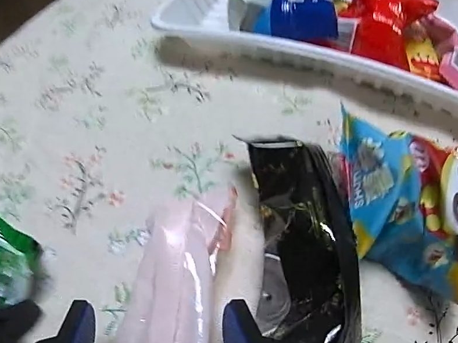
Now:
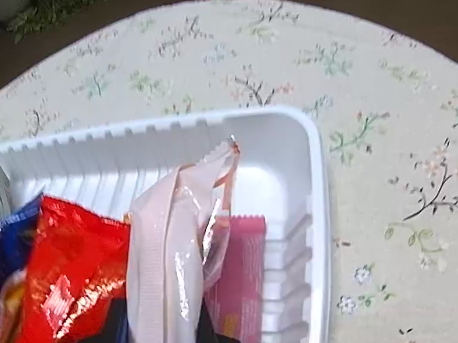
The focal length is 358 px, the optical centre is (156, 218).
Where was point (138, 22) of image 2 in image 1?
out of view
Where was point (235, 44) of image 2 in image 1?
out of view
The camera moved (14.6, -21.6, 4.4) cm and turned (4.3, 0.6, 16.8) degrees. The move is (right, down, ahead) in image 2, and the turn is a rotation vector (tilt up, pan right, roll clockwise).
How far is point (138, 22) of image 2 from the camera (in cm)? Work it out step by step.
In image 1: out of view, so can't triangulate
Estimated depth ≈ 35.4 cm
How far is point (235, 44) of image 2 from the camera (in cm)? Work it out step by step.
In image 1: out of view, so can't triangulate
Estimated depth ≈ 26.7 cm
